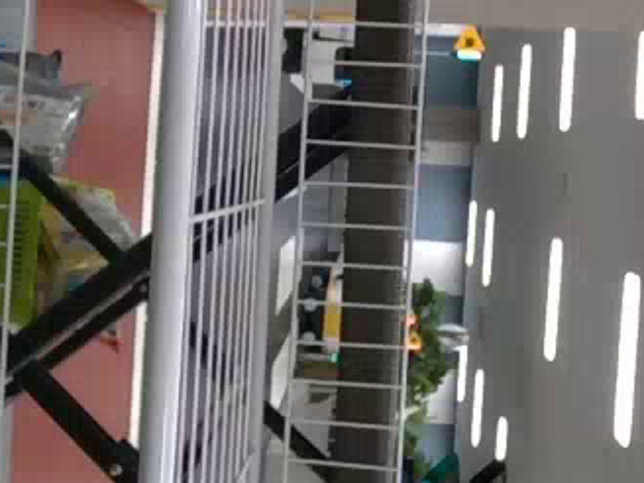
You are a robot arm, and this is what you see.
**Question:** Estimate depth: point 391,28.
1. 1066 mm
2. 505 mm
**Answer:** 2. 505 mm

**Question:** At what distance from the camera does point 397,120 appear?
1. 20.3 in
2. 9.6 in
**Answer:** 1. 20.3 in

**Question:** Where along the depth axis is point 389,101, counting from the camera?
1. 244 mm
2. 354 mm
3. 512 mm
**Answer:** 3. 512 mm

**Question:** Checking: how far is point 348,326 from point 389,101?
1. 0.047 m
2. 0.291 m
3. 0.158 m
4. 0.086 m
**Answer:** 3. 0.158 m

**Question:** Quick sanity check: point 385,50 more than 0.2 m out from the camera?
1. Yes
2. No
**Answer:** 1. Yes

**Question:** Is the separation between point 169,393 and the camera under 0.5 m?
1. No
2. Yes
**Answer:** 2. Yes

